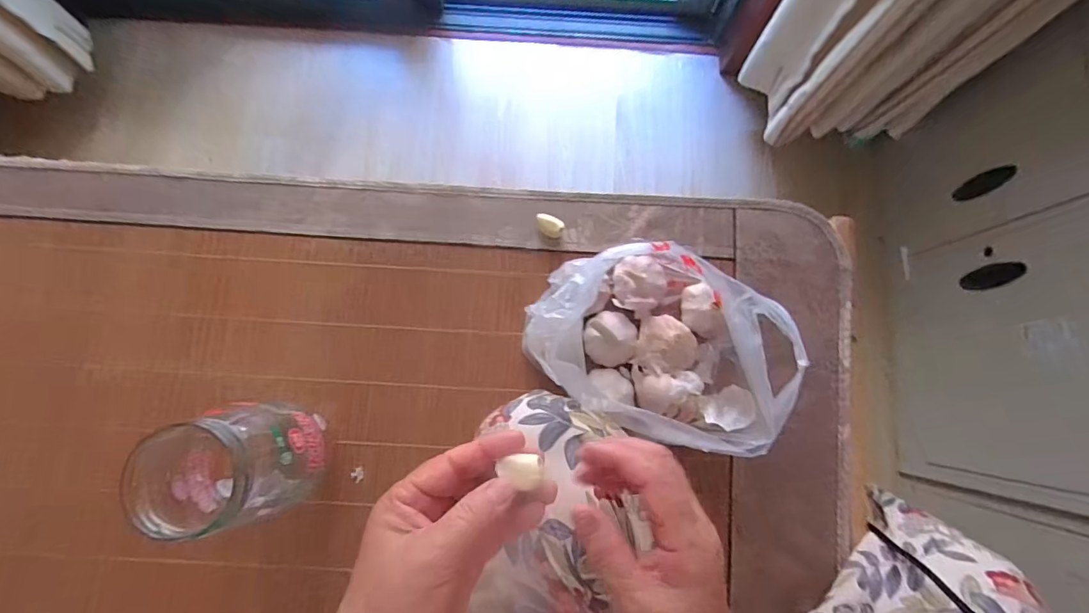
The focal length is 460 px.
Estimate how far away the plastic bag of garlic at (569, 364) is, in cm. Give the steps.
Edge pixels: (550, 277), (788, 419)
Actual span ~ 25.4 cm
Span in the image = sqrt((788 - 550)**2 + (419 - 277)**2) = 277 px
Depth = focal length * actual span / span in the image = 460 * 25.4 / 277 = 42.2 cm
